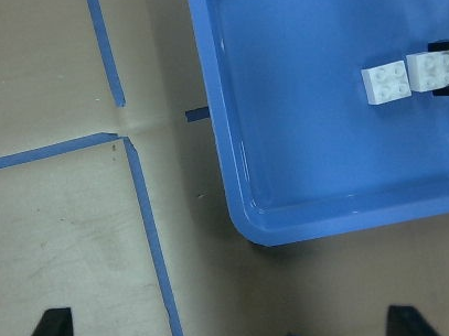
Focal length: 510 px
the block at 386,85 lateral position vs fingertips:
154 mm right
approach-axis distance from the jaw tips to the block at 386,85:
294 mm
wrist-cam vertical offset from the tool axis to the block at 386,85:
63 mm up
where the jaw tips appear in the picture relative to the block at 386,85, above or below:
below
